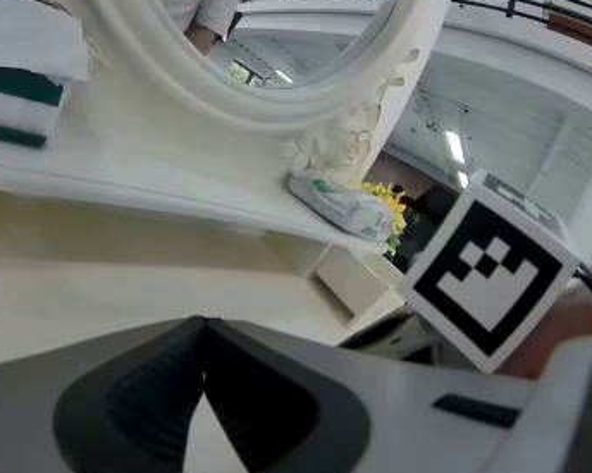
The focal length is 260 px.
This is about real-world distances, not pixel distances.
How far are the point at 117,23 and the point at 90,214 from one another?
18.3 centimetres

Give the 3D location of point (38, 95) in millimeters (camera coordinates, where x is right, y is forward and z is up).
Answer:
(-120, 72, 68)

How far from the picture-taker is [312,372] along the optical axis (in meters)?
0.08

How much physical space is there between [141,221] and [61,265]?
0.394 feet

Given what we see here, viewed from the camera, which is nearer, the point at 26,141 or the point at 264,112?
the point at 26,141

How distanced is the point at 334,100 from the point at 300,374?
1.142 feet

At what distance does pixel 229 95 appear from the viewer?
232mm

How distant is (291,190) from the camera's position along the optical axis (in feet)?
1.23

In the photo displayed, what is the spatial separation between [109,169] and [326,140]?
1.100 feet

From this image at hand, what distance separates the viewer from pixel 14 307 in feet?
0.31

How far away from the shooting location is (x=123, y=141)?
175 mm

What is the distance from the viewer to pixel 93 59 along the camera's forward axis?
0.13 meters

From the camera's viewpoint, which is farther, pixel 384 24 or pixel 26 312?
pixel 384 24

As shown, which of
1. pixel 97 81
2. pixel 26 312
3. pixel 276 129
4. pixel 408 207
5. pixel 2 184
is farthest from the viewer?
pixel 408 207

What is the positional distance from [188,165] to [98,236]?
110 millimetres

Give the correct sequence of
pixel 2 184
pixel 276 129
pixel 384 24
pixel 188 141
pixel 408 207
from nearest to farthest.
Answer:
1. pixel 2 184
2. pixel 188 141
3. pixel 276 129
4. pixel 384 24
5. pixel 408 207

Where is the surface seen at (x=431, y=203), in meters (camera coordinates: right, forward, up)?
(0.729, 1.426, 0.155)

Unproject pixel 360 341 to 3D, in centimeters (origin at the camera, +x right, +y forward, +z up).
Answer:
(5.1, 20.3, -7.8)

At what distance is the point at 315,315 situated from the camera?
0.33m

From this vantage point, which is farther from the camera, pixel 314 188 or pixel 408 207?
pixel 408 207

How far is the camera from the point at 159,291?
19.7cm

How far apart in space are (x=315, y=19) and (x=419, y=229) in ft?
8.81

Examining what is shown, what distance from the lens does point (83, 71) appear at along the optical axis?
0.09 meters
